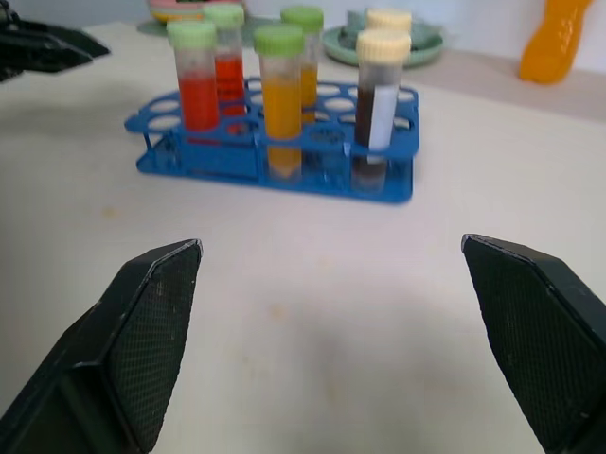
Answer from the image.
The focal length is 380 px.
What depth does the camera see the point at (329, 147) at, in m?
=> 0.281 metres
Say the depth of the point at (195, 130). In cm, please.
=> 30.2 centimetres
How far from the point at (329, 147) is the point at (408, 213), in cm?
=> 7.8 centimetres
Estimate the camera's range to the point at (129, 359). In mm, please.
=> 62 millimetres
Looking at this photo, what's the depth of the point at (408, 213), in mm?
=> 283 millimetres
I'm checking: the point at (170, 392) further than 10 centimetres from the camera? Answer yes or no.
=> No
